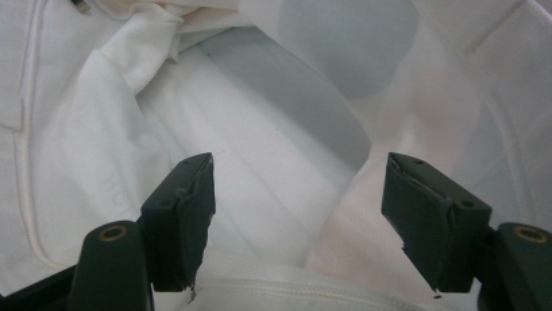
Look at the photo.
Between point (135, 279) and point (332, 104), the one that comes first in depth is point (135, 279).
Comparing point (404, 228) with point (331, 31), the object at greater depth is point (331, 31).
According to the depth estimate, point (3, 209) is 148 mm from the camera.
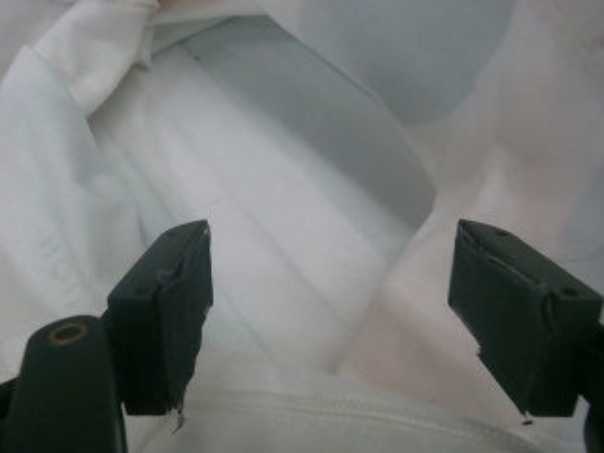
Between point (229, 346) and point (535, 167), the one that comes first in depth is point (535, 167).
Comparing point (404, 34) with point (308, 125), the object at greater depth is point (308, 125).
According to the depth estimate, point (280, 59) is 243 mm from the camera.
